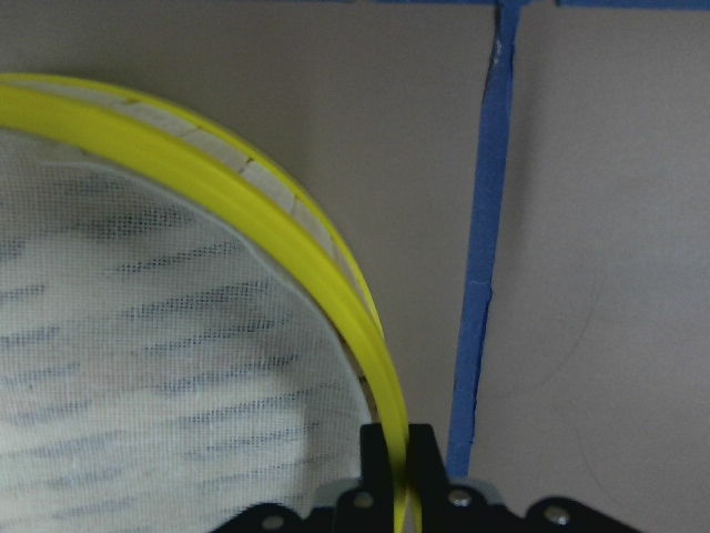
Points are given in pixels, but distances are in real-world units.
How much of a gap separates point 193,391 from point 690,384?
19.1cm

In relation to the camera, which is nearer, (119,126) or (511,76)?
(119,126)

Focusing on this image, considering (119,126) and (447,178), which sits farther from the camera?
(447,178)

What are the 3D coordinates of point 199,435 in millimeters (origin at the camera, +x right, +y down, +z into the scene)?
(-59, 63, 187)

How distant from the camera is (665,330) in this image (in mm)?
194

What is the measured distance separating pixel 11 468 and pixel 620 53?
0.251m

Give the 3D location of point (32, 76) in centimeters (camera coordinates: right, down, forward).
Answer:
(-10.5, -5.9, 16.2)

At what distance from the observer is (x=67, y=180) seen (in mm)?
148

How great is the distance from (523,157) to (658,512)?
0.566 feet

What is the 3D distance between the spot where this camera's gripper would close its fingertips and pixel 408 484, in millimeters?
11

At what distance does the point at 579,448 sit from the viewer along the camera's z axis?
21.4 cm

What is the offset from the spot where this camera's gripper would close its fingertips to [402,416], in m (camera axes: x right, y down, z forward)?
(0.001, -0.017, -0.015)

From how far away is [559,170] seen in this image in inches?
6.88

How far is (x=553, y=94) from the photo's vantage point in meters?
0.166

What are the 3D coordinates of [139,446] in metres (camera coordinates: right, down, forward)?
(-0.081, 0.067, 0.187)

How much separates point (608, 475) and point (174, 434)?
17.9 cm

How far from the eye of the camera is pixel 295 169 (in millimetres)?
175

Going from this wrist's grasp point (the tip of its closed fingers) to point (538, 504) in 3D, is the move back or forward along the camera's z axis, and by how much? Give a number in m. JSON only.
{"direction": "back", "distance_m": 0.051}

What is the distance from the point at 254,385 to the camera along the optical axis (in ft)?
0.592

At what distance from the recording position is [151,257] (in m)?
0.162

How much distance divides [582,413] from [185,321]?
0.521 ft

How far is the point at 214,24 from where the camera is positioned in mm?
161

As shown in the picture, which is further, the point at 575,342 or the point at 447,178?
the point at 575,342

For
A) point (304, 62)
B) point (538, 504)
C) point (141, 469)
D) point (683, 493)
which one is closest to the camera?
point (538, 504)

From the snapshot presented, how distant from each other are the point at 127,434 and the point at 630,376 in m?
0.192

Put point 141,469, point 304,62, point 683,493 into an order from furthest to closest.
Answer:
point 683,493 → point 141,469 → point 304,62

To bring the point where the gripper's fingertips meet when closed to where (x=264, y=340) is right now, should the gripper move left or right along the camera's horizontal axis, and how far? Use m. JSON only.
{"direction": "left", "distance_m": 0.044}
